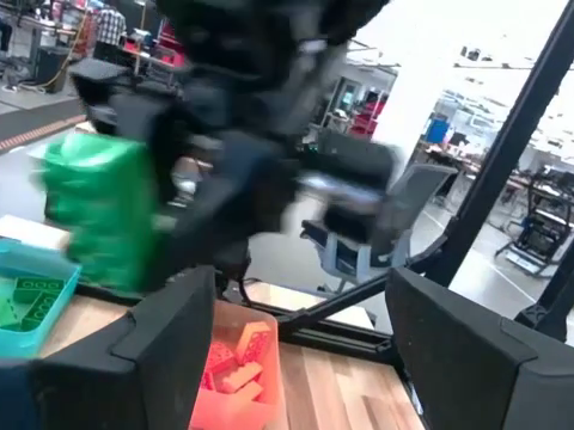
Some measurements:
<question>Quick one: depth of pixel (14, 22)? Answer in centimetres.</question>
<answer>512 centimetres</answer>
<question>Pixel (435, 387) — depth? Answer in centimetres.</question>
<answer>8 centimetres</answer>
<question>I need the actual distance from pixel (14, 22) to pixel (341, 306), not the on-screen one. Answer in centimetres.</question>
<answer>650 centimetres</answer>
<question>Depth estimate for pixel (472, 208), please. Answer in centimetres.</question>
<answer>61 centimetres</answer>
